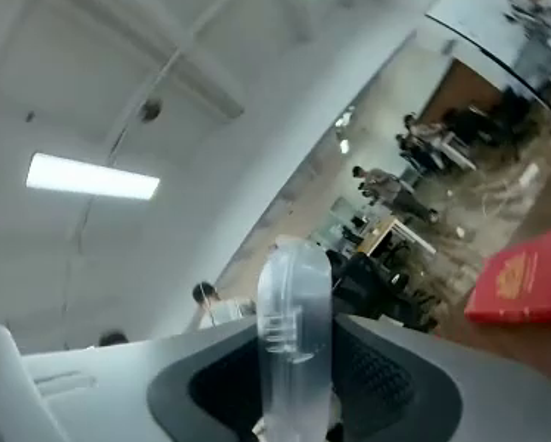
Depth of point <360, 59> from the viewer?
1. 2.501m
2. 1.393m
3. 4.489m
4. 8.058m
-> 1. 2.501m
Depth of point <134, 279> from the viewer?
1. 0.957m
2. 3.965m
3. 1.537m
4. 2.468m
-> 2. 3.965m
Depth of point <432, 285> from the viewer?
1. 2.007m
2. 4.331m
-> 1. 2.007m
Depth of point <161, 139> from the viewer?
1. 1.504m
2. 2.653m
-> 2. 2.653m
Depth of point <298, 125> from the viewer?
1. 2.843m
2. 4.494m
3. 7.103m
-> 1. 2.843m
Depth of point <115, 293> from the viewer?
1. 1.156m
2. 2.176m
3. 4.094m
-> 3. 4.094m
